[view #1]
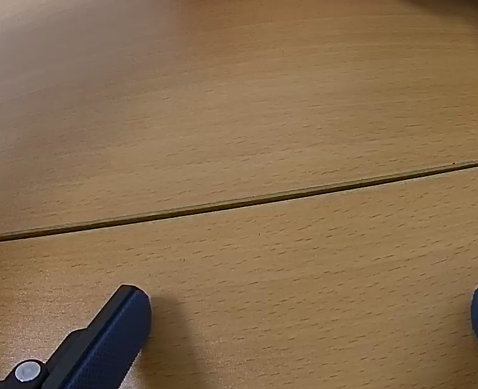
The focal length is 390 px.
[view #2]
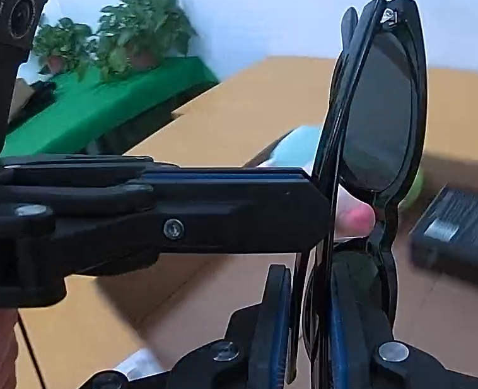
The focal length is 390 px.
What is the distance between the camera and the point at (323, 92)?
about 834 mm

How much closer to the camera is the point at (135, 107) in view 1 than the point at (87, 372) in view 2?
228 mm

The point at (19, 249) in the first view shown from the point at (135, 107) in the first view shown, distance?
about 86 mm

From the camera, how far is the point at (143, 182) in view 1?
about 156 mm

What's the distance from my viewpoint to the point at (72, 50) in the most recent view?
about 2035 mm

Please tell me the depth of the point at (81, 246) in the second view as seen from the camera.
about 69 mm

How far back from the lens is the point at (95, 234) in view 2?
about 71 mm

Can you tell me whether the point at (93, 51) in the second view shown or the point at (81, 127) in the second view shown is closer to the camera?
the point at (81, 127) in the second view shown

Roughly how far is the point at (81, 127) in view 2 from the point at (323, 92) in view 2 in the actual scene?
about 795 mm

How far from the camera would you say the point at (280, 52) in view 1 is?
about 189 mm

